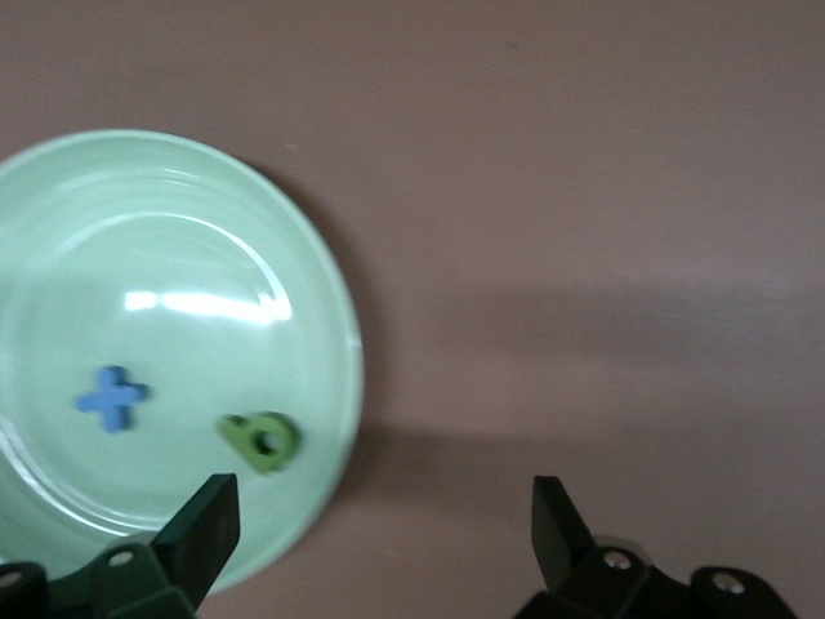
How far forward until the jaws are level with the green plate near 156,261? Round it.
approximately 3in
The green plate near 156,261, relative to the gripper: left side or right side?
left
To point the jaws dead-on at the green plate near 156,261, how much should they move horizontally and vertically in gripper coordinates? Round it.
4in left / 3in up
